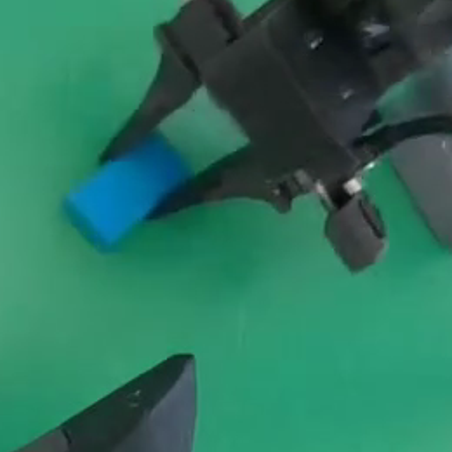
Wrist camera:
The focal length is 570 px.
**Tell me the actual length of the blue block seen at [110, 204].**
Maybe 5.9 centimeters.

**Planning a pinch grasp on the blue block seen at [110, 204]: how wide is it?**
Approximately 2.9 centimeters.

